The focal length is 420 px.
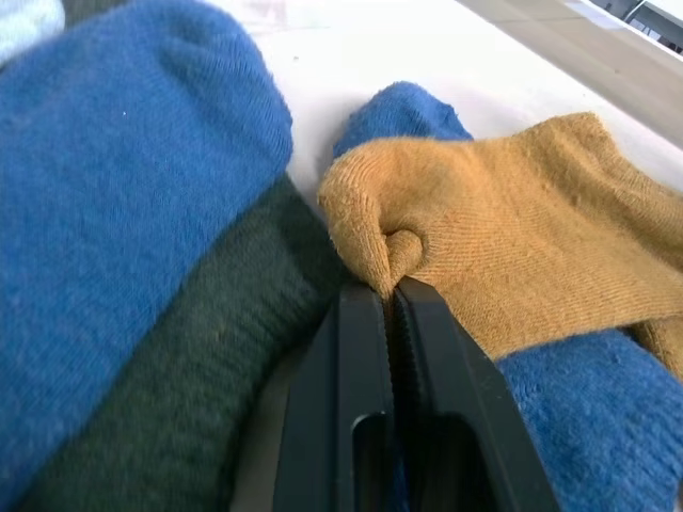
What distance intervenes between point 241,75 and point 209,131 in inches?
0.95

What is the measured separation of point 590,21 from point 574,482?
20.56 inches

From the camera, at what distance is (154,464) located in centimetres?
6.8

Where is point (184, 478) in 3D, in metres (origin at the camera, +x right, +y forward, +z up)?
(-0.026, 0.068, -0.036)

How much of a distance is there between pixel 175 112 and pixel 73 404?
7.3cm

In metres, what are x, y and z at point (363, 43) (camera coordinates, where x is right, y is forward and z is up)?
(0.012, 0.242, 0.126)

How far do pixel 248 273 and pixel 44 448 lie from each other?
0.155 feet

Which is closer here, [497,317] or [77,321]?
[77,321]

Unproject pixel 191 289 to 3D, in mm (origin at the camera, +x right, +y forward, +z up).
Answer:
(-32, 88, -6)

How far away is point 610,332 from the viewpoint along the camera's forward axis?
0.347ft

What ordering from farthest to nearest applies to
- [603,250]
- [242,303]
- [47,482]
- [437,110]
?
[437,110]
[603,250]
[242,303]
[47,482]

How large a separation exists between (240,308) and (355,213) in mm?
33

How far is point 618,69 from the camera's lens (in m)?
0.370

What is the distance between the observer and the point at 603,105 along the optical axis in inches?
11.85

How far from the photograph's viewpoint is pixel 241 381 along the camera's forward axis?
3.17 inches

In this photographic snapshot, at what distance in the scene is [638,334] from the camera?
0.118 metres

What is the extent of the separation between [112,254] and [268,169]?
48 millimetres

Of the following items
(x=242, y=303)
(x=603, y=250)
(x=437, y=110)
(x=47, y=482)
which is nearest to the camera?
(x=47, y=482)

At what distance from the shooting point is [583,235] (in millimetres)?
137

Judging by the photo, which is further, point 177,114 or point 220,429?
point 177,114

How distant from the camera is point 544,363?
9.5 cm

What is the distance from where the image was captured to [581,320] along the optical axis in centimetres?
10.2

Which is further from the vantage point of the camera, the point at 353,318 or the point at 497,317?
the point at 497,317
